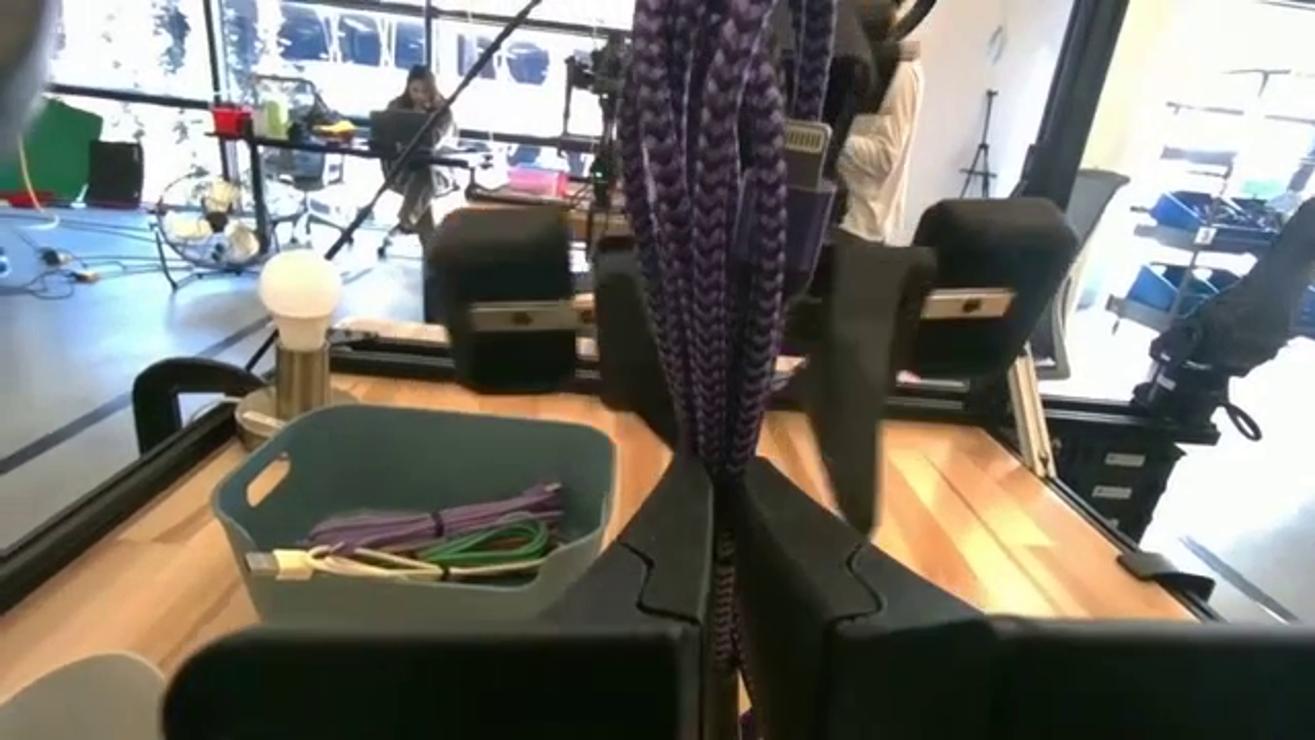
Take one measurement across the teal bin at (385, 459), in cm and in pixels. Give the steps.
Physical size ≈ 21.5 cm
Opposite edges: (216, 512), (606, 523)
Size in pixels = √((606 - 216)² + (523 - 512)²) = 390 px
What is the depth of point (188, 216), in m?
3.801
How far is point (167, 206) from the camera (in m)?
3.801
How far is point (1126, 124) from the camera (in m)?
3.952
